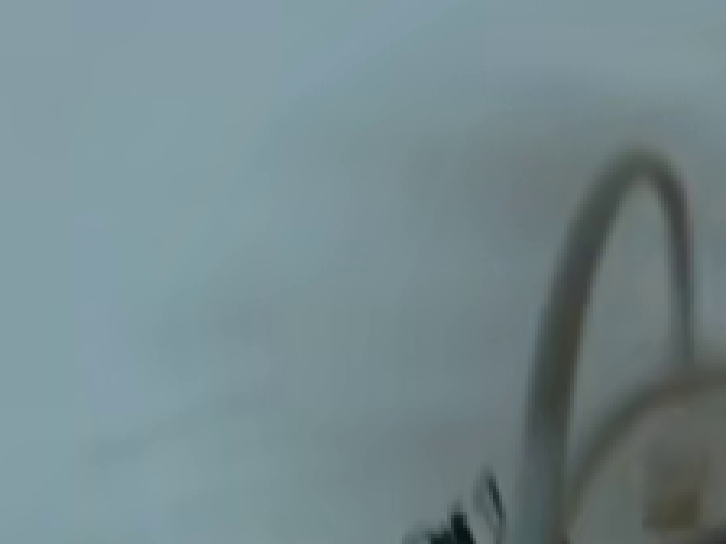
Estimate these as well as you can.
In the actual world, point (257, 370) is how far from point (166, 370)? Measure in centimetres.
About 2.0cm
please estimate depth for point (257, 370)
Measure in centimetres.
About 23.5cm
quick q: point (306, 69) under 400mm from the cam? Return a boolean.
True
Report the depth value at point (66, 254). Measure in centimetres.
About 20.2cm
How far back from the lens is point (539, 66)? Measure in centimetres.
About 20.6cm
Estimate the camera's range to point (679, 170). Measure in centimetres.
About 23.4cm
